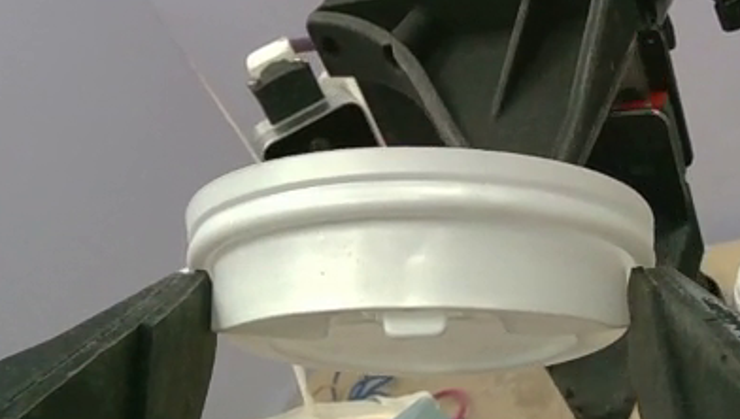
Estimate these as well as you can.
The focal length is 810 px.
Give an estimate of the distance between the point at <85, 91> and the point at <261, 404>. Report lengths in cm. A rough figure will do. Write numbers in words.
Thirty-eight centimetres
The point at <206, 276> and the point at <261, 404>: which of them is farther from the lens?
The point at <261, 404>
Which is farther out, the point at <85, 91> or the point at <255, 280>?
The point at <85, 91>
